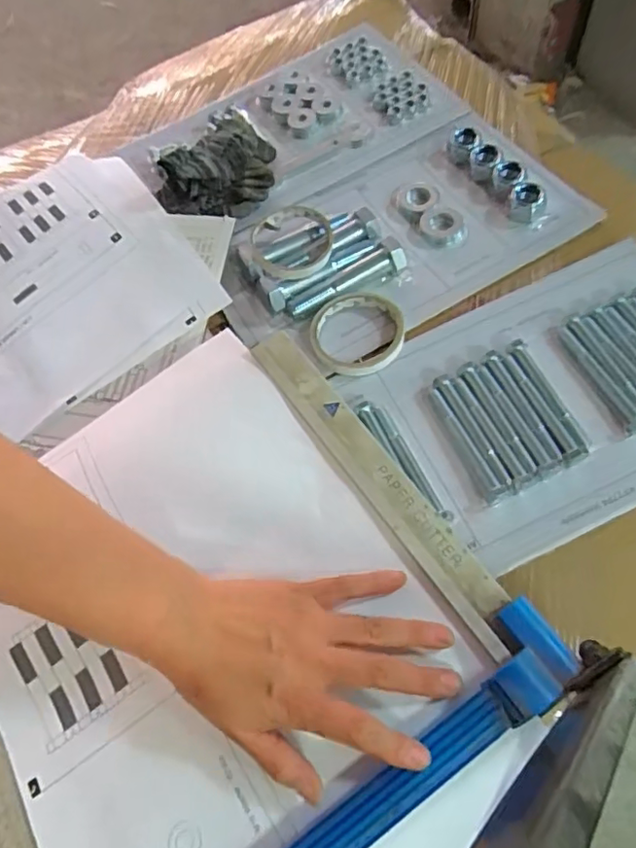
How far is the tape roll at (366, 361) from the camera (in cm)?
53.8
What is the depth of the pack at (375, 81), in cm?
70.6
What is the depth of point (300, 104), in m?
0.686
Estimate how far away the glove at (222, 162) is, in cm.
62.1
